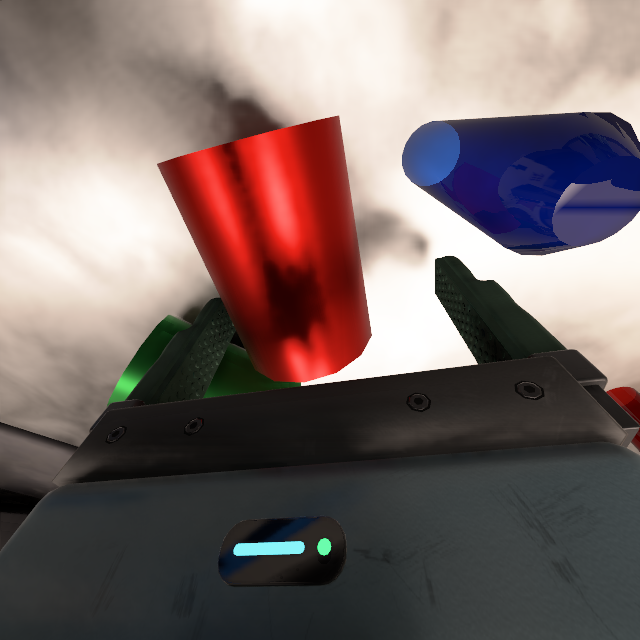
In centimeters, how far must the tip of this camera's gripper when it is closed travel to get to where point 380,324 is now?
5.1

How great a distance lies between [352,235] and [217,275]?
0.174 feet

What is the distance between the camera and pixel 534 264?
157 mm

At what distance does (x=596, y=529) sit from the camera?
3.6 cm

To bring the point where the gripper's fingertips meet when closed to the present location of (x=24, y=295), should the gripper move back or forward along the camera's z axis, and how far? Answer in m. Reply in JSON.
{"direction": "forward", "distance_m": 0.030}

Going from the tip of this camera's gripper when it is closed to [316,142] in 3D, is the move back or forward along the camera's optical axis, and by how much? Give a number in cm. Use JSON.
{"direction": "back", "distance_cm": 7.0}

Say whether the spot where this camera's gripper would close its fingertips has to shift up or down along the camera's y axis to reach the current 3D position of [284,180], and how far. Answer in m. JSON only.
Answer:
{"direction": "up", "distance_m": 0.026}

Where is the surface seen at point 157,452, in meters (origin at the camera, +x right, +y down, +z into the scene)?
(-0.035, 0.029, 0.061)

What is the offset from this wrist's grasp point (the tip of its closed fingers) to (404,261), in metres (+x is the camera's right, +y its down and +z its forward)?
(0.043, -0.019, 0.007)

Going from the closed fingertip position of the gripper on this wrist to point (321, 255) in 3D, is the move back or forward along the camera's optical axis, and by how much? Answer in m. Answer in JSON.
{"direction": "back", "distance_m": 0.055}

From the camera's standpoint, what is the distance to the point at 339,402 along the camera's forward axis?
0.203ft

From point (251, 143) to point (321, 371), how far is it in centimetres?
8.5

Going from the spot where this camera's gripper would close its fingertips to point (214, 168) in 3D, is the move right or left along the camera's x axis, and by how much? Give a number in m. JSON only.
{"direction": "left", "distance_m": 0.033}

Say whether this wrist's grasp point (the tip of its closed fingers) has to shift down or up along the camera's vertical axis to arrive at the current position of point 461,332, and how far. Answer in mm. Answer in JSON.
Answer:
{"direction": "down", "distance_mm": 19}

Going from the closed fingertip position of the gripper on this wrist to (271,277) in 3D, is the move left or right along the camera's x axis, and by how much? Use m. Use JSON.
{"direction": "left", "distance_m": 0.020}

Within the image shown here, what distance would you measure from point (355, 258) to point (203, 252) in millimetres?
57

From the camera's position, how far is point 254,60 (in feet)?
0.37

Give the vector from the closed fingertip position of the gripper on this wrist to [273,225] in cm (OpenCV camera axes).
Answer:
(-1.8, -1.5, -6.5)

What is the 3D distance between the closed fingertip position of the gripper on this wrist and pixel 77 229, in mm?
143

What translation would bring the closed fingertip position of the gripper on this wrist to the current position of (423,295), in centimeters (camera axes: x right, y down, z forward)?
(5.8, -0.1, 1.9)
